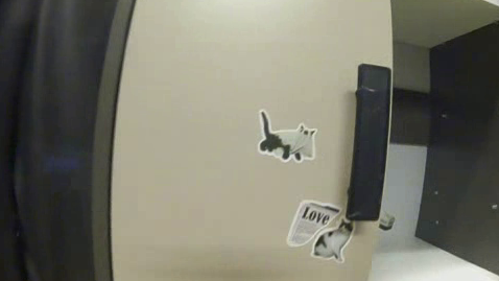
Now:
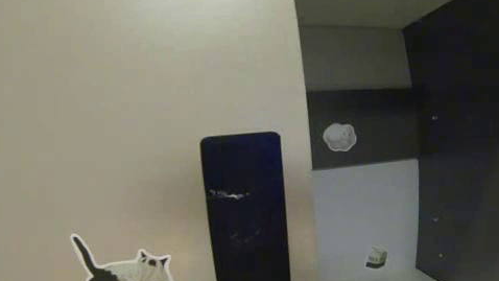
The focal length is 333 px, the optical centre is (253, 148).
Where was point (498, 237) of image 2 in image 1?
[481, 202]
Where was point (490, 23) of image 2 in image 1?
[491, 52]
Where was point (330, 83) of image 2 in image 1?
hidden
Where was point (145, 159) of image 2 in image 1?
[311, 78]
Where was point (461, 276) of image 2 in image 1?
[452, 238]
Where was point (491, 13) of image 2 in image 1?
[493, 45]
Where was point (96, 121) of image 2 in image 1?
[286, 54]
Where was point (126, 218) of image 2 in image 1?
[293, 108]
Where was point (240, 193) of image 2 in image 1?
[371, 93]
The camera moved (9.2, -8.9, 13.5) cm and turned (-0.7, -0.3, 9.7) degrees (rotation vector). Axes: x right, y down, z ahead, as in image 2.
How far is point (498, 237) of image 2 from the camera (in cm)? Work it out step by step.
Same point in image 1: (481, 202)
Lens distortion: too large to triangulate
Depth ≈ 29.9 cm
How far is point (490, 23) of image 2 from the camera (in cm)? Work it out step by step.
Same point in image 1: (491, 52)
Lens distortion: too large to triangulate
Depth ≈ 27.4 cm
